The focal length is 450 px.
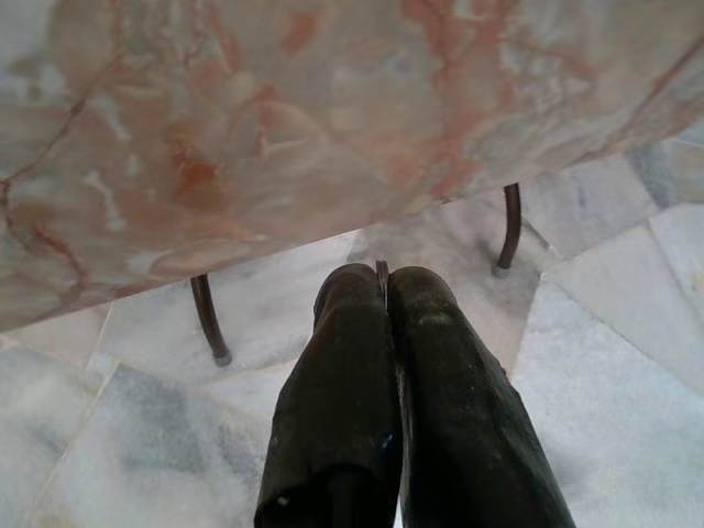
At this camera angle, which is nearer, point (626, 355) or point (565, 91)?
point (565, 91)

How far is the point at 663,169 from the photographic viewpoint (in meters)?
0.855

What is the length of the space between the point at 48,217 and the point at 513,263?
0.676 m

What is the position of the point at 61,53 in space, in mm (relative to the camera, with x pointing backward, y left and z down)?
(-199, 131, -93)

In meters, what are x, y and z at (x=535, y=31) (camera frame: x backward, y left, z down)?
(-0.292, -0.122, -0.152)

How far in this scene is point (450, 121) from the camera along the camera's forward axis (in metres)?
0.353

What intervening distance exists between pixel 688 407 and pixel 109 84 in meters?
0.886

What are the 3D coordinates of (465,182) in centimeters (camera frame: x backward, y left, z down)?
(-46.8, -12.1, -8.3)

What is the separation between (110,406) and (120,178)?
0.501m

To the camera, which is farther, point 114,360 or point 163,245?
point 114,360

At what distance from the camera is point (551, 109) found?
1.281 feet

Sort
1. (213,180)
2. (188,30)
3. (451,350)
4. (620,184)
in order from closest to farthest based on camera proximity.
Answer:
(451,350), (188,30), (213,180), (620,184)

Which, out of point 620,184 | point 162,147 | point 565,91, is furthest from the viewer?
point 620,184

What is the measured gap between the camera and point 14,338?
2.221ft

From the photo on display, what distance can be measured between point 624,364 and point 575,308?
11.5 centimetres

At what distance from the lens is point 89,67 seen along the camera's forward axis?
0.688 ft

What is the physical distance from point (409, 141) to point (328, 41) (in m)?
0.133

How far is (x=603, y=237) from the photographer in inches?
31.49

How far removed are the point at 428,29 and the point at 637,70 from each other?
0.784 feet

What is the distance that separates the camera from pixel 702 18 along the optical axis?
0.345 m

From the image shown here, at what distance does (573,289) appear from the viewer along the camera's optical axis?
76.1 cm

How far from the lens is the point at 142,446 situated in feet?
2.097
